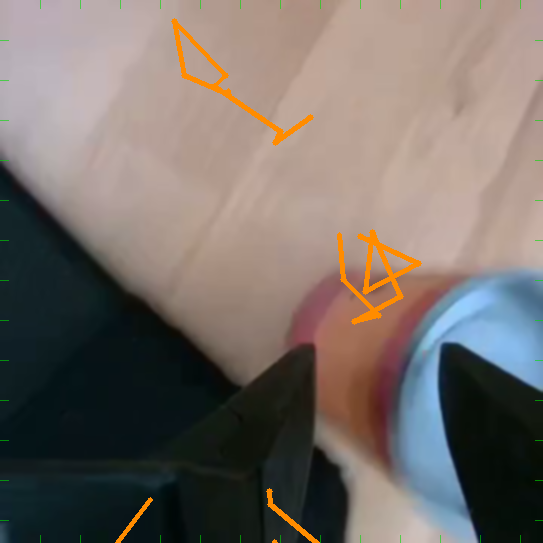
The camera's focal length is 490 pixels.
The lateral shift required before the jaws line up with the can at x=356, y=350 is 3 mm to the left.
